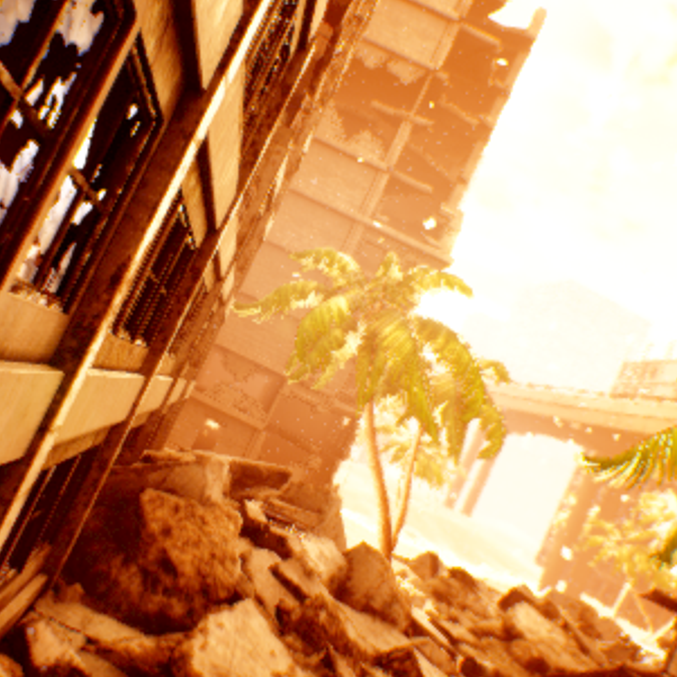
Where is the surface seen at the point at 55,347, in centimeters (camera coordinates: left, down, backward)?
(206, 7, -492)

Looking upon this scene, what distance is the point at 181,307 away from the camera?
10107 mm

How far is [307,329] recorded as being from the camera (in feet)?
72.8

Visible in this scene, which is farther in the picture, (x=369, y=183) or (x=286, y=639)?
(x=369, y=183)

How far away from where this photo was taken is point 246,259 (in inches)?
799

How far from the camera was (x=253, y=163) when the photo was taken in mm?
10393

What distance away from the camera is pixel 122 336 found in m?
7.70

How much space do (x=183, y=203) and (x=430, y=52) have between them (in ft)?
122

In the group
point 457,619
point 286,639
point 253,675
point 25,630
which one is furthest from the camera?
point 457,619

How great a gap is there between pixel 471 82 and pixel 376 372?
95.4 feet

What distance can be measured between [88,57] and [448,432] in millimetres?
26739

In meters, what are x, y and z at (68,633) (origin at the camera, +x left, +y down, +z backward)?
(3.46, 3.74, -8.71)

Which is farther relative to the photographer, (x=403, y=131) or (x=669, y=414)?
(x=669, y=414)

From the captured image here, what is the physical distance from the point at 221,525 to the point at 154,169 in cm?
770

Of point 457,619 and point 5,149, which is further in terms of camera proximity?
point 457,619

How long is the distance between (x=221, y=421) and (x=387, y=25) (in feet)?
77.9

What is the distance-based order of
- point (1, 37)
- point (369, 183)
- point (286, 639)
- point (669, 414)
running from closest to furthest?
1. point (1, 37)
2. point (286, 639)
3. point (369, 183)
4. point (669, 414)

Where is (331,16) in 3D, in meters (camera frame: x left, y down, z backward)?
(0.36, -9.12, -20.61)

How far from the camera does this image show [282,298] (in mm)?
25114

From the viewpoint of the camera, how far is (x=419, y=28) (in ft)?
135

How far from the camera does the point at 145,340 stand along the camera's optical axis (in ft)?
31.9

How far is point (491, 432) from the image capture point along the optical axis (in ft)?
101

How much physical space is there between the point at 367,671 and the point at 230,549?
2696mm
